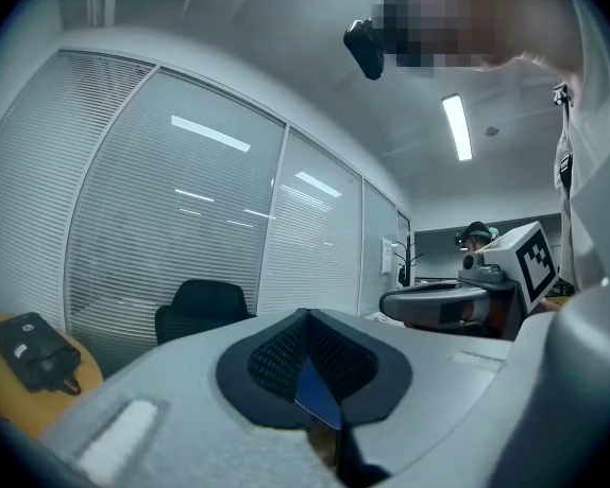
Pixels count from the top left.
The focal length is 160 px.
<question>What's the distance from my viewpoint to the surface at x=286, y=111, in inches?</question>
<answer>The surface at x=286, y=111 sits about 42.5 inches away.</answer>
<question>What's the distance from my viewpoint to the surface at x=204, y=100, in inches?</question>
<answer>The surface at x=204, y=100 sits about 27.7 inches away.</answer>
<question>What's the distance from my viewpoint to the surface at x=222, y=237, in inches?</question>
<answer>The surface at x=222, y=237 sits about 32.3 inches away.</answer>
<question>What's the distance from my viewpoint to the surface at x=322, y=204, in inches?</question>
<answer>The surface at x=322, y=204 sits about 50.8 inches away.</answer>
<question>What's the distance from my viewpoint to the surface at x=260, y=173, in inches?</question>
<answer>The surface at x=260, y=173 sits about 38.1 inches away.</answer>
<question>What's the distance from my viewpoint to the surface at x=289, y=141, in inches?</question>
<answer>The surface at x=289, y=141 sits about 43.7 inches away.</answer>
